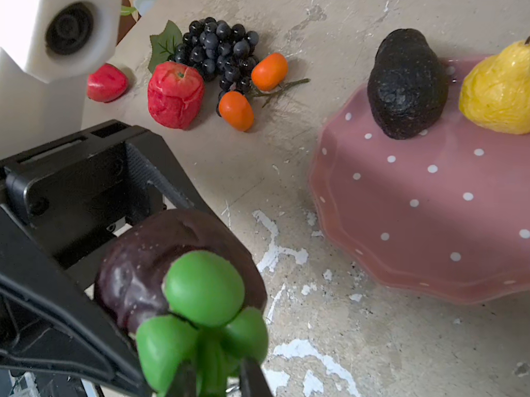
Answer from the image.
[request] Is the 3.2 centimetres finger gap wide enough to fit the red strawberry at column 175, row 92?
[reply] no
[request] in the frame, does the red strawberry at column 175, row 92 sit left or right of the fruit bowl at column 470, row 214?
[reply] left
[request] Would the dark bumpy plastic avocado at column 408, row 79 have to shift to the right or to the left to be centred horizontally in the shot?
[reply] left
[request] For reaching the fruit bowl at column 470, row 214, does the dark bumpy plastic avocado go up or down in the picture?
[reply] down
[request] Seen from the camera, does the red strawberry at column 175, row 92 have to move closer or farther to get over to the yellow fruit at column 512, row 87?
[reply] closer
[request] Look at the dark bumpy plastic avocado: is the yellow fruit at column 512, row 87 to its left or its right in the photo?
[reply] right
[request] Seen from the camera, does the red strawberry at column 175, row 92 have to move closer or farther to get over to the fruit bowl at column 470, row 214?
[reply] closer
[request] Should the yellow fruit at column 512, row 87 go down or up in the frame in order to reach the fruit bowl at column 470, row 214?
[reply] down
